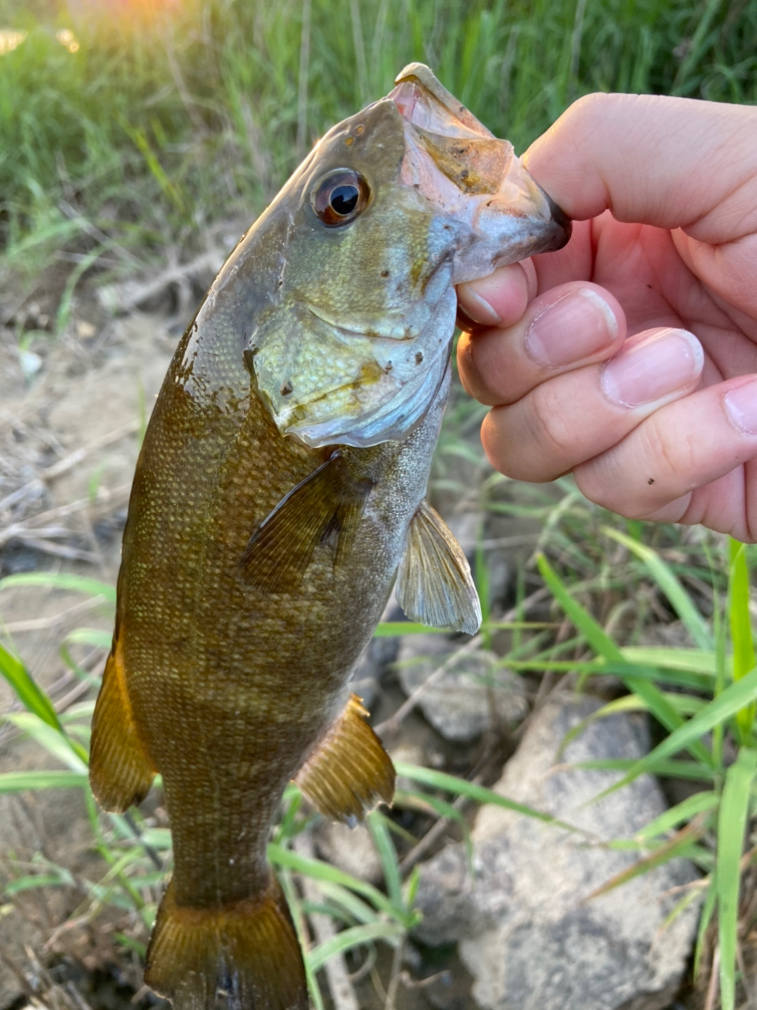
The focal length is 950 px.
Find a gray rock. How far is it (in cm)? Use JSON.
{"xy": [460, 688], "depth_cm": 63.7}
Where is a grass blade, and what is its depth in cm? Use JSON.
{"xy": [616, 656], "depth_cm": 49.0}
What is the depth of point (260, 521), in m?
0.360
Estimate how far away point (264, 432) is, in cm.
35.8
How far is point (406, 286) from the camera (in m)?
0.344
